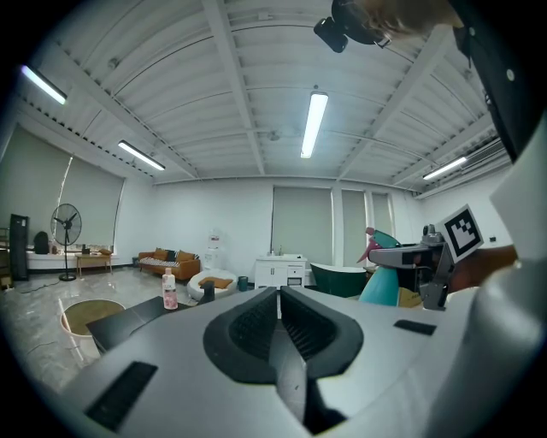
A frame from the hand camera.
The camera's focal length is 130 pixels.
the point at (225, 217) observed depth (m) = 3.08
the point at (361, 183) observed depth (m) = 3.11
the point at (296, 278) observed depth (m) = 2.40
the point at (173, 216) observed depth (m) = 3.12
the point at (205, 298) observed depth (m) = 0.51
